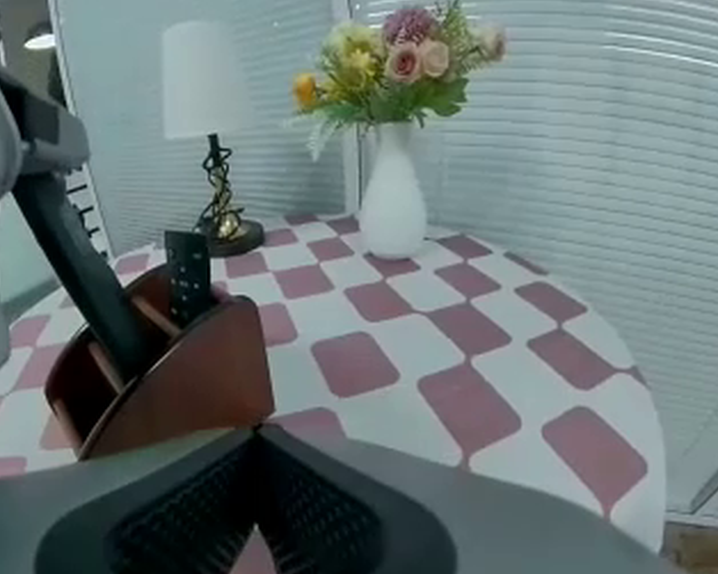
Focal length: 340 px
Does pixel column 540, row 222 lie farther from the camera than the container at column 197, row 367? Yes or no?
yes
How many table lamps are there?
Just one
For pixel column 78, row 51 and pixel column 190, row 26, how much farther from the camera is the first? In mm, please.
395
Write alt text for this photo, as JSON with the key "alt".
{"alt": "A round table by closed blinds, holding a lamp, a white vase of flowers and a brown organizer with a remote in it, seen from behind a gripper."}
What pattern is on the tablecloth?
It has a checkered pattern of rounded pink and white shapes.
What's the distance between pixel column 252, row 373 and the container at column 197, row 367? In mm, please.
53
